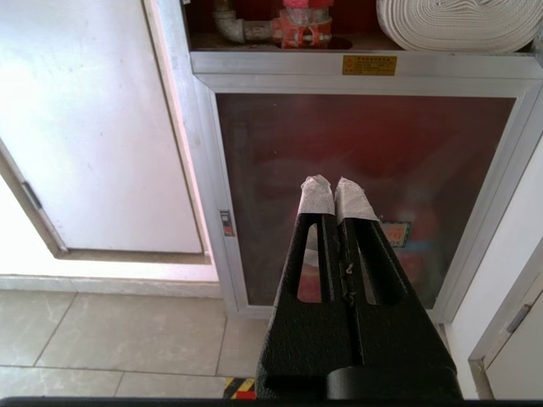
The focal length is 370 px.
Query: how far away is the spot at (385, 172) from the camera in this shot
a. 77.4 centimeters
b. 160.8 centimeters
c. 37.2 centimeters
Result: a.
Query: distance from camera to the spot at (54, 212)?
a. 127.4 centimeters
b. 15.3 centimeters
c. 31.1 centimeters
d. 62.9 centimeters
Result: a.
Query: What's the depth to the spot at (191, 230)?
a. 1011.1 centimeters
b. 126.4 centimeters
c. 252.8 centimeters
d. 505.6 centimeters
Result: b.
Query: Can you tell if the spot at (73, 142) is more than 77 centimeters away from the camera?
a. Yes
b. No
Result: a.
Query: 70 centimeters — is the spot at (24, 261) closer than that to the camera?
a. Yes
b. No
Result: b.
